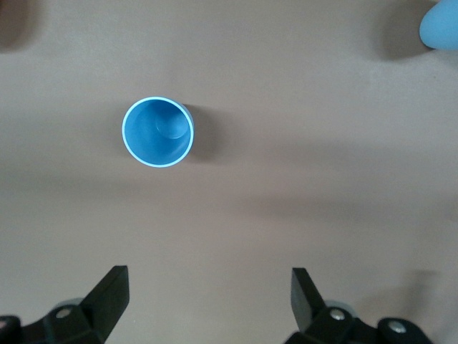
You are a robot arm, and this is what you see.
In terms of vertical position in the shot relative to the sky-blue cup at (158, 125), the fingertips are further down.
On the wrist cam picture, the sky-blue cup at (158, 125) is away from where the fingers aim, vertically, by 4in up.
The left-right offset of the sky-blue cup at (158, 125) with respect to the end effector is 4in left.
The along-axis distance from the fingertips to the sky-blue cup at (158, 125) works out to 10in.
